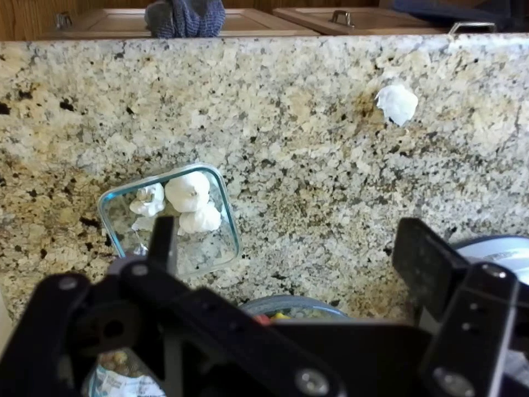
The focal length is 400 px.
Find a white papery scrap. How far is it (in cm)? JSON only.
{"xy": [398, 104], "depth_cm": 54.3}
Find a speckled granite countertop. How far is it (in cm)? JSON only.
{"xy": [313, 165], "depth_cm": 58.5}
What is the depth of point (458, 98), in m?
0.56
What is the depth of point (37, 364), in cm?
8.0
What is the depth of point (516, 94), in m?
0.57
